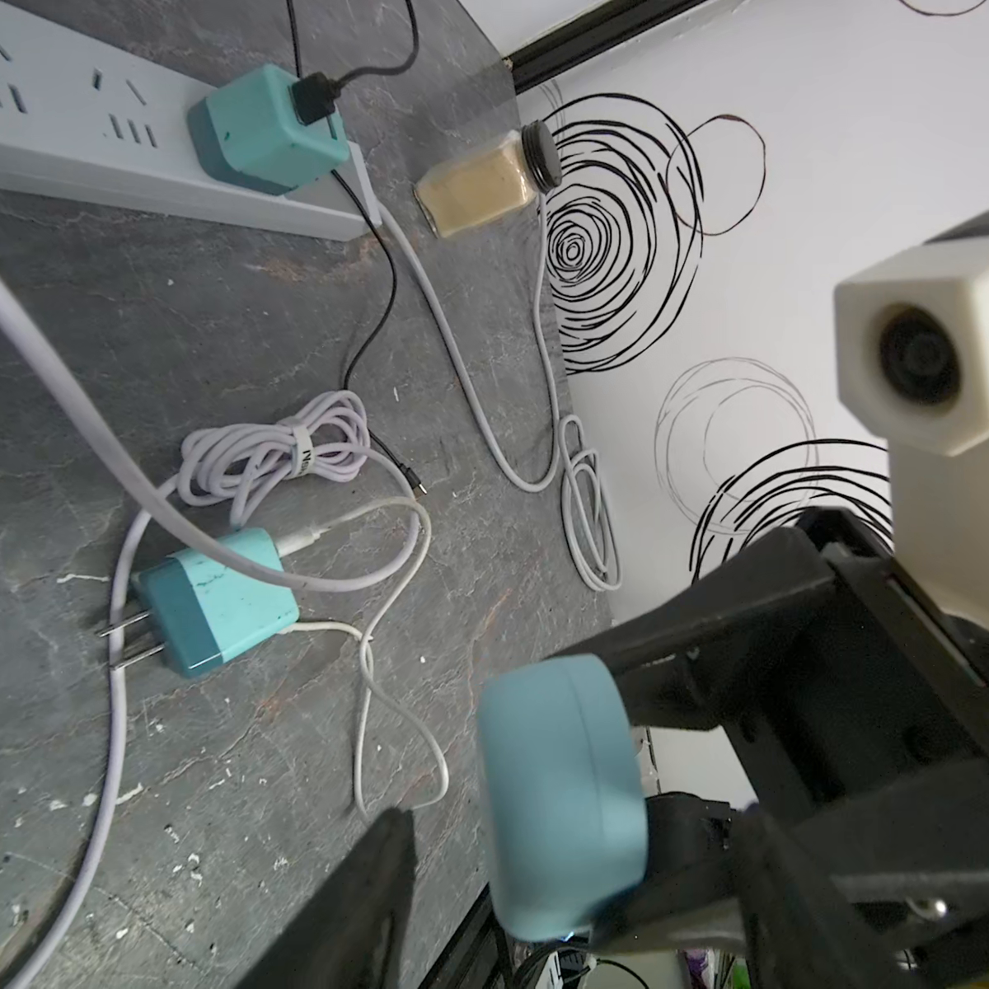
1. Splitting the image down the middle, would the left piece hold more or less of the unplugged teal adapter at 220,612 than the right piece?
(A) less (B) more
B
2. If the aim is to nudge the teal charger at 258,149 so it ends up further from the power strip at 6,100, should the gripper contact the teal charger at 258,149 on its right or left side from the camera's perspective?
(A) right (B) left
B
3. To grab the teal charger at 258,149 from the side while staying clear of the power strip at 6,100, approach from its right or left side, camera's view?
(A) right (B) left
A
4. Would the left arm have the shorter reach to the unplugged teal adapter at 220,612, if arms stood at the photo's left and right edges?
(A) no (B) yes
B
